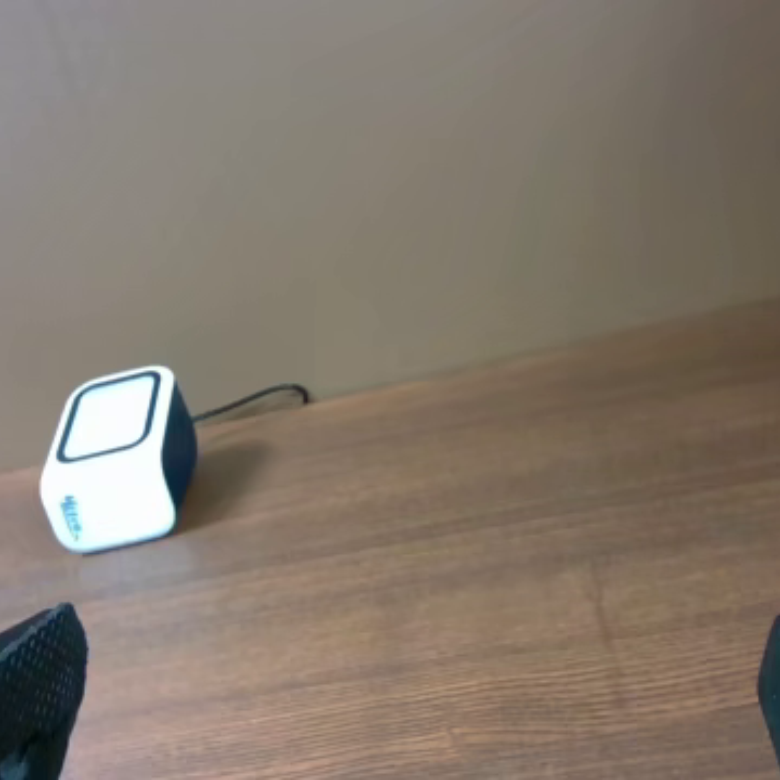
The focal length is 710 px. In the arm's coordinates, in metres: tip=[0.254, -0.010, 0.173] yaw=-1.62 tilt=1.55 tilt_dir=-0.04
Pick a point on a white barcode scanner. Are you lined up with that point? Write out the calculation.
White barcode scanner: pixel (122, 453)
Going straight down, the gripper lands: below the picture
Gap right in the picture ≈ -0.244 m
Gap up in the picture ≈ 0.344 m
Picture right, in the arm's axes = (cos(yaw), sin(yaw)) = (cos(-1.62), sin(-1.62)) = (-0.049, -0.999)
Picture up, in the arm's axes = (-sin(yaw), cos(yaw)) = (0.999, -0.049)
Move = gap right × picture right + gap up × picture up = -0.244 × (-0.049, -0.999) + 0.344 × (0.999, -0.049) = (0.356, 0.227) m
New position = tip + move = (0.254, -0.010) + (0.356, 0.227) = (0.610, 0.217) m
Distance to move = √(0.356² + 0.227²) = 0.422 m
Lined up (within 0.02 m)? 0.422 ≥ 0.02, so no
